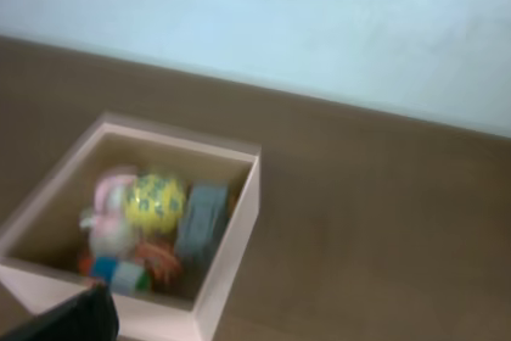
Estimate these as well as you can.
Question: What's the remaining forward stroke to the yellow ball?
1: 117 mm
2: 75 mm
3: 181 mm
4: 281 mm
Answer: 4

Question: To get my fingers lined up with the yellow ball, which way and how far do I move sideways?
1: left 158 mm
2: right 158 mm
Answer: 1

